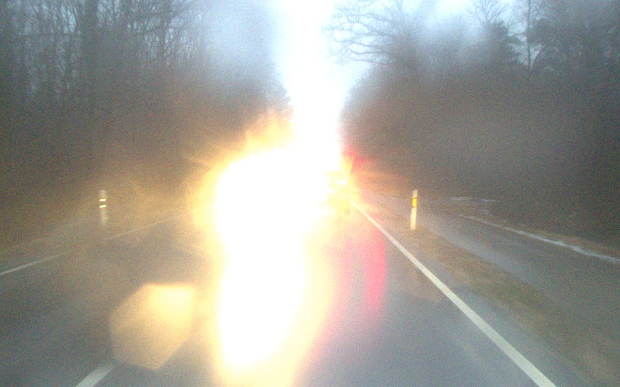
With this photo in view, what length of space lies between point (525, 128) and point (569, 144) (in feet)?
19.9

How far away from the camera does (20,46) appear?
29.6 m

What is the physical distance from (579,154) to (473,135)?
26.6 m

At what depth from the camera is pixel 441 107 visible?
53.6m

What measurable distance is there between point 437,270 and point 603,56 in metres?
14.1

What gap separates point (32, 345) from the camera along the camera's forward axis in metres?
6.44

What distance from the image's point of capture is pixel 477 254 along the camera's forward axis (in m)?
13.6

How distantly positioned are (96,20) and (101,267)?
35121 millimetres

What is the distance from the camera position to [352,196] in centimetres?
2304

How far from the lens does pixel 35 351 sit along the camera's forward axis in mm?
6319

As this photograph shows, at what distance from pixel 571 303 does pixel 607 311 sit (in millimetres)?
579

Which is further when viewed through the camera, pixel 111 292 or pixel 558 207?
pixel 558 207

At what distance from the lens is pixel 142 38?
41.3 meters

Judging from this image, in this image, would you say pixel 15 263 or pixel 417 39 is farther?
pixel 417 39

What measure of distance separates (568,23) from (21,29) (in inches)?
1031

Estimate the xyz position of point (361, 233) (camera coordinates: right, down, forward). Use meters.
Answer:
(1.67, 1.23, 23.02)

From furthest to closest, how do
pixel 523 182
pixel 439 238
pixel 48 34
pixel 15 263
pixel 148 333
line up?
pixel 523 182, pixel 48 34, pixel 439 238, pixel 15 263, pixel 148 333

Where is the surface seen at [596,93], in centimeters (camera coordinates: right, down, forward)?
(938, -312, 2286)

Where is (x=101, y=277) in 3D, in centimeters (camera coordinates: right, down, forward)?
(-547, 209, 1900)

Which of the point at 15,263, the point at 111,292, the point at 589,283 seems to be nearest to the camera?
the point at 589,283

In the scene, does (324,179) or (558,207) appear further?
(558,207)

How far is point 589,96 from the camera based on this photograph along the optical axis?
23.9m

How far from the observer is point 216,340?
6715 mm
